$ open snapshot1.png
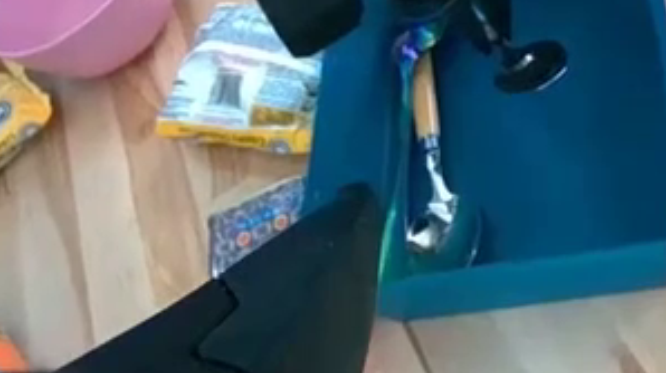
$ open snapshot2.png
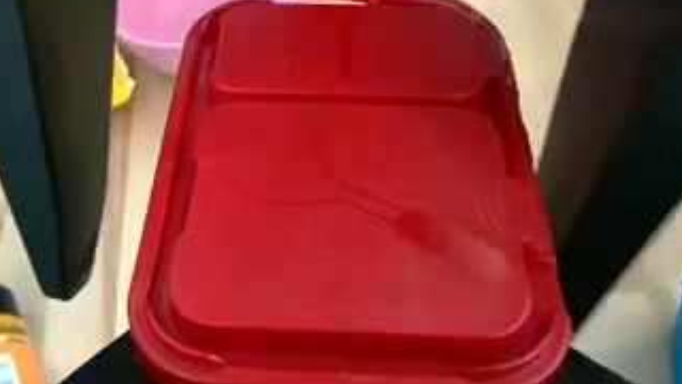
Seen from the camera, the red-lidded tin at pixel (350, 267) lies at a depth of 2.9 inches.
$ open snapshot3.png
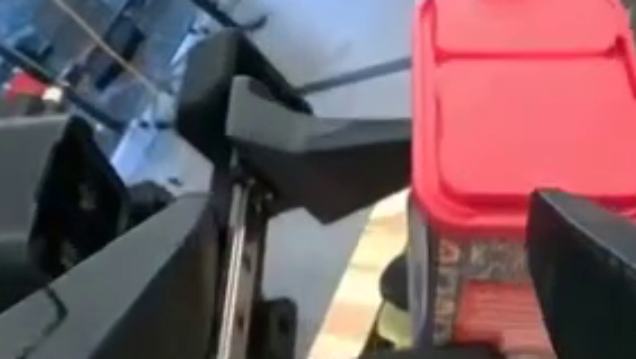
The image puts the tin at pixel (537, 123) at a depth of 5.6 inches.
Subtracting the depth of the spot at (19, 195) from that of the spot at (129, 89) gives 170.5 inches.
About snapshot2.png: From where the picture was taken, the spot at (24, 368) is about 14.1 inches away.
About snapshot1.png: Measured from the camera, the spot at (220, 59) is 18.8 inches away.
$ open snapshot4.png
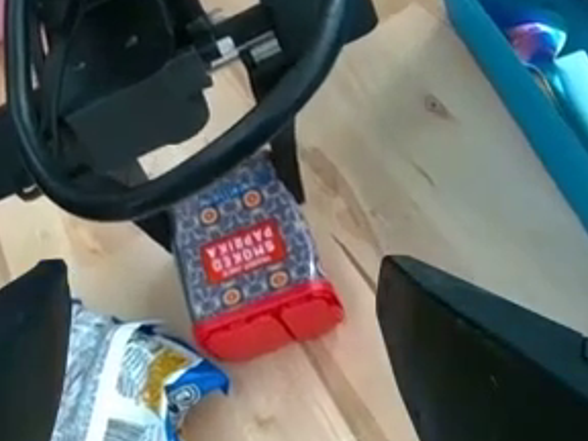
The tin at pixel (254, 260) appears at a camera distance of 12.0 inches.
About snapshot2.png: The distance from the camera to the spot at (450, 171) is 3.3 inches.
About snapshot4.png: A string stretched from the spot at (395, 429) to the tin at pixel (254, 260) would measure 3.7 inches.
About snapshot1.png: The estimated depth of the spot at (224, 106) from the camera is 18.4 inches.
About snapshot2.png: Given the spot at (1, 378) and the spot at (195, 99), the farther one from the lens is the spot at (1, 378).
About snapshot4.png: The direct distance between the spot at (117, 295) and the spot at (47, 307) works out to 11.4 inches.
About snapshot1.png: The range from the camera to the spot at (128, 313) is 18.9 inches.
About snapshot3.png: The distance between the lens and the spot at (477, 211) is 5.5 inches.
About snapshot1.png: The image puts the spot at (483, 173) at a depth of 15.6 inches.
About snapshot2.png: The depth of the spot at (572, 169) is 3.9 inches.
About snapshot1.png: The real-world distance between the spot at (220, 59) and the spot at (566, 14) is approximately 8.6 inches.
